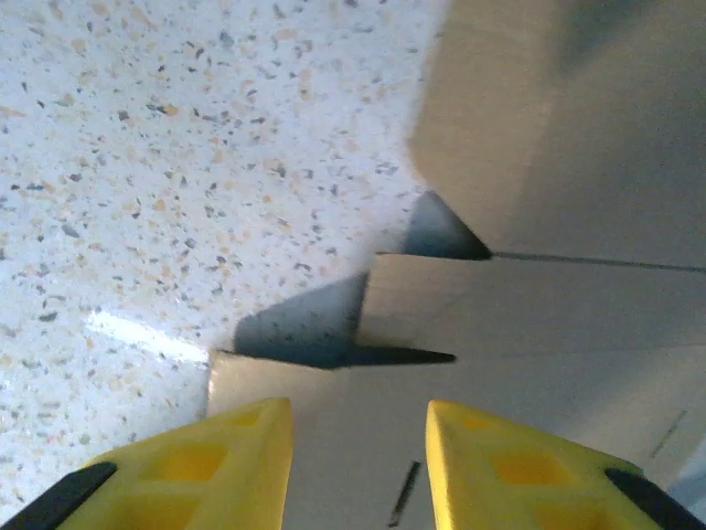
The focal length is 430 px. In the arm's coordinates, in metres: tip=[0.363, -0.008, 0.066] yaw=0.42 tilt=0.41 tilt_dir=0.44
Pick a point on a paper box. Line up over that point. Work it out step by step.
Paper box: pixel (530, 320)
Where the gripper would land: (290, 298)
Error right in the picture ≈ 0.106 m
Error up in the picture ≈ -0.035 m
Picture right, in the arm's axes = (cos(yaw), sin(yaw)) = (cos(0.42), sin(0.42)) = (0.913, 0.408)
Picture up, in the arm's axes = (-sin(yaw), cos(yaw)) = (-0.408, 0.913)
Move = error right × picture right + error up × picture up = 0.106 × (0.913, 0.408) + (-0.035) × (-0.408, 0.913) = (0.111, 0.011) m
Goal = tip + move = (0.363, -0.008) + (0.111, 0.011) = (0.474, 0.003) m
Length of the move = √(0.111² + 0.011²) = 0.112 m
Lined up before the move (within 0.02 m)? 0.112 ≥ 0.02, so no
